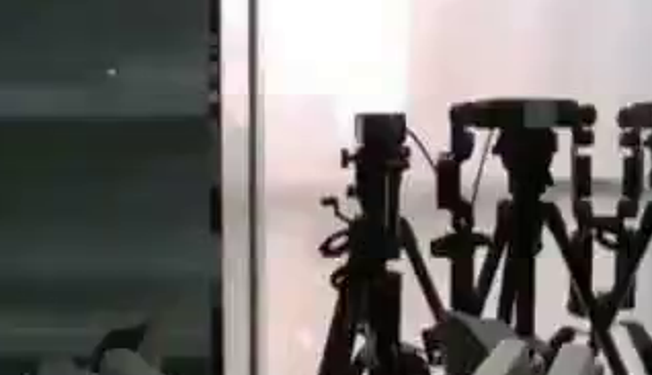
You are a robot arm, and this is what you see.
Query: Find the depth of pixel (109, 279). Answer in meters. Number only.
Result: 1.33
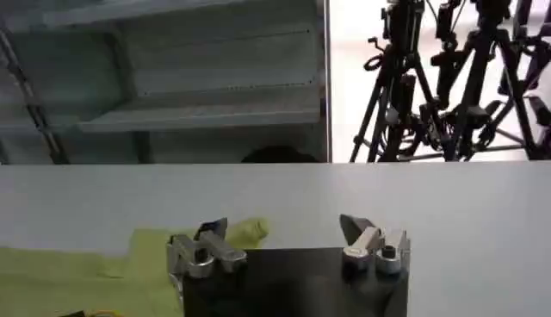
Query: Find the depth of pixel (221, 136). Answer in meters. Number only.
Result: 1.35
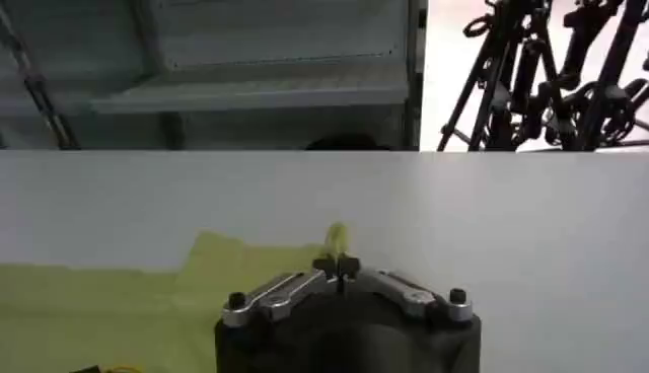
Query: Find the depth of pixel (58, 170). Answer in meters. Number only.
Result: 0.41
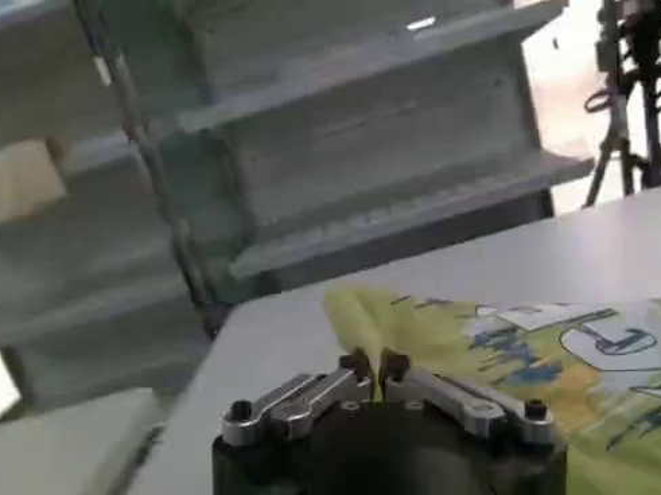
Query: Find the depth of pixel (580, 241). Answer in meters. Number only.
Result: 0.48
